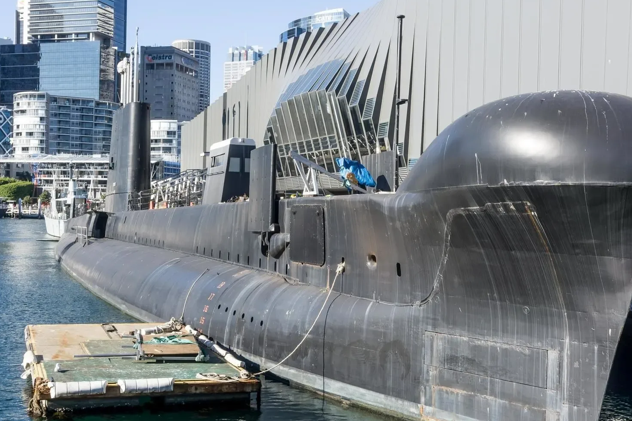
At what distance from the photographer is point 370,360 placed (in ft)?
41.0

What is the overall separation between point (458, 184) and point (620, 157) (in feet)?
7.09

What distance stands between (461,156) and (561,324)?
8.76 feet

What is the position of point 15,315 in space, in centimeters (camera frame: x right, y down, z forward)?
(-1012, 355, 2495)

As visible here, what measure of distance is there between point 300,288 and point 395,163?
4.05 meters

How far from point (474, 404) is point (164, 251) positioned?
17.5 meters

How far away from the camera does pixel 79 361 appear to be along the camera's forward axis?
47.4 feet

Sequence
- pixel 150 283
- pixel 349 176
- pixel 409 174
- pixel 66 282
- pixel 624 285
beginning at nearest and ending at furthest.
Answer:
1. pixel 624 285
2. pixel 409 174
3. pixel 349 176
4. pixel 150 283
5. pixel 66 282

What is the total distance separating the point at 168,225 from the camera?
26.6 m

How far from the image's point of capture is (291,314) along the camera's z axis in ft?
47.7

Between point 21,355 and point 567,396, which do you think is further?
point 21,355

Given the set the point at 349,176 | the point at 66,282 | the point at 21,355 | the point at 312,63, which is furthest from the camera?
the point at 312,63

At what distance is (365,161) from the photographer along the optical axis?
19.5 meters

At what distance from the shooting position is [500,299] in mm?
10699

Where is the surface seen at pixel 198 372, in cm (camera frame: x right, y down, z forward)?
(-220, 304, 1386)

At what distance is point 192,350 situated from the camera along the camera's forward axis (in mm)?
15292

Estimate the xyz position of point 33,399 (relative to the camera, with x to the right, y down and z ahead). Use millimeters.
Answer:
(-4860, 3258, 12714)

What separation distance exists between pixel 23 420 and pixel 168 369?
265 centimetres

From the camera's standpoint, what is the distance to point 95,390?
495 inches

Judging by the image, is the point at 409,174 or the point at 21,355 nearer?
the point at 409,174

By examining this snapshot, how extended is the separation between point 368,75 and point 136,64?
12.2 metres

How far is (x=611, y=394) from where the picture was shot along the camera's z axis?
1504 cm
